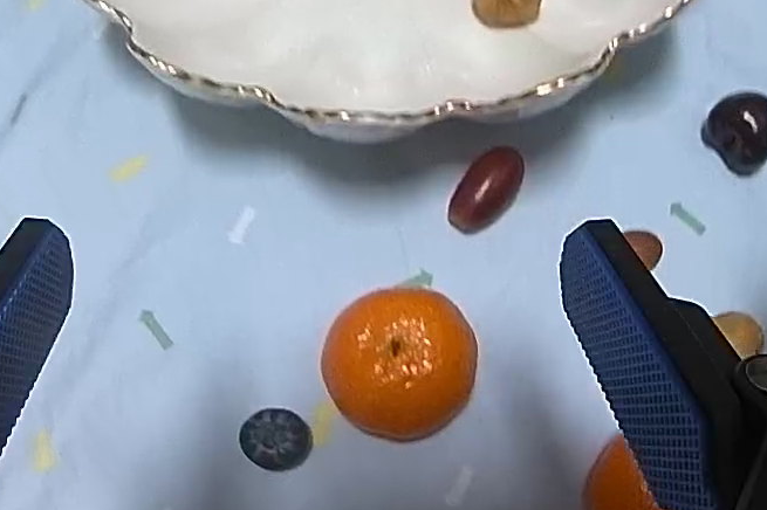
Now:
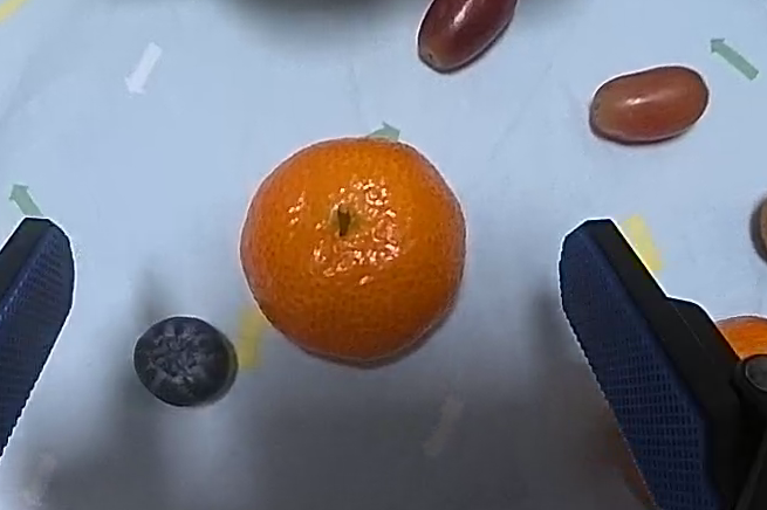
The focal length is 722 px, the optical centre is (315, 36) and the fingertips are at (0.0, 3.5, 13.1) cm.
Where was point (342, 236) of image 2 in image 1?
[394, 355]
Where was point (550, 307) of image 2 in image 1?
[539, 407]
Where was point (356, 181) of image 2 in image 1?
[404, 319]
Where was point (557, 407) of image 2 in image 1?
[541, 478]
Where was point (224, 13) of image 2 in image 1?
[302, 183]
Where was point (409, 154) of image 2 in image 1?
[441, 300]
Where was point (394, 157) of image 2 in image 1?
[430, 302]
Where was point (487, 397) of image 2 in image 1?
[491, 466]
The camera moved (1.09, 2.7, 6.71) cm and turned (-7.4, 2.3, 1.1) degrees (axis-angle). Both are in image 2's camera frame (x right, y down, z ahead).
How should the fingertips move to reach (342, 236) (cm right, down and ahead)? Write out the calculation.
In image 1: (394, 355)
Lens distortion: too large to triangulate
Depth by eye ≈ 13.4 cm
Right of the camera = (x - centre x) · depth / focal length = (342 - 315) · 13.4 / 722 = 0.5 cm
Down from the camera = (y - centre y) · depth / focal length = (236 - 36) · 13.4 / 722 = 3.7 cm
From the fingertips = (right, down, depth) - fingertips = (0.5, 3.7, 13.4) - (0.0, 3.5, 13.1) = (0.5, 0.2, 0.3) cm
Between the fingers? yes
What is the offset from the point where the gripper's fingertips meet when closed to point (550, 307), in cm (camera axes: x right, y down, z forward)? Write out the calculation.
In image 1: (539, 407)
Lens distortion: too large to triangulate
Depth by eye ≈ 15.2 cm
Right of the camera ≈ 5.4 cm
Down from the camera ≈ 6.2 cm
From the fingertips = (right, down, depth) - fingertips = (5.4, 6.2, 15.2) - (0.0, 3.5, 13.1) = (5.4, 2.7, 2.1) cm
Between the fingers? no
